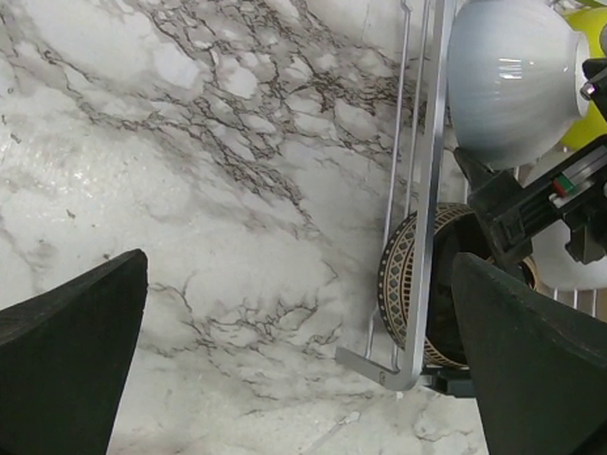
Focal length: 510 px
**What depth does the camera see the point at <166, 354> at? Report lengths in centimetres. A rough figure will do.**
About 34 centimetres from the camera.

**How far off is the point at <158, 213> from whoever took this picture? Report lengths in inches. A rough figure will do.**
That's 13 inches.

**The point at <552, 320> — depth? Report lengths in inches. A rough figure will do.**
About 4 inches from the camera.

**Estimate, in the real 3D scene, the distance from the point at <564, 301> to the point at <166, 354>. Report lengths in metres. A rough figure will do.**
It comes to 0.34 metres.

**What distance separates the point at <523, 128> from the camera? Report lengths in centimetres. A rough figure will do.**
Maybe 30 centimetres.

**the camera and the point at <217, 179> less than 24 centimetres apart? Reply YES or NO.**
NO

